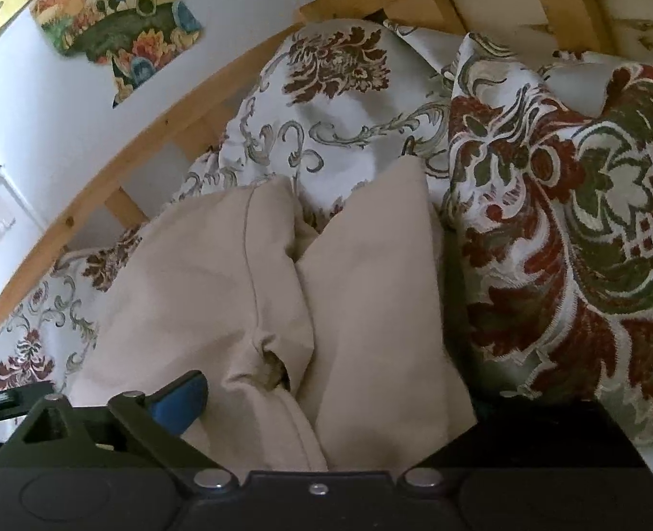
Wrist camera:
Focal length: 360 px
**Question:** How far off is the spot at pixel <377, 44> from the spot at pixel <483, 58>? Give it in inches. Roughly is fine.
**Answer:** 11 in.

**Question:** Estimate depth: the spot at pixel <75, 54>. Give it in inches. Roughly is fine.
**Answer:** 21 in.

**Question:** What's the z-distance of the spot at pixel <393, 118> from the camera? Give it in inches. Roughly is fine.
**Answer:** 13 in.

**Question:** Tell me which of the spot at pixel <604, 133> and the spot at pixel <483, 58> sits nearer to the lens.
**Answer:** The spot at pixel <604, 133>.

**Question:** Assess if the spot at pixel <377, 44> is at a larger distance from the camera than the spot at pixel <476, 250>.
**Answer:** Yep.

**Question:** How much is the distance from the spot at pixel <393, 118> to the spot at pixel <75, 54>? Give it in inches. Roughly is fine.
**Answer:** 27 in.

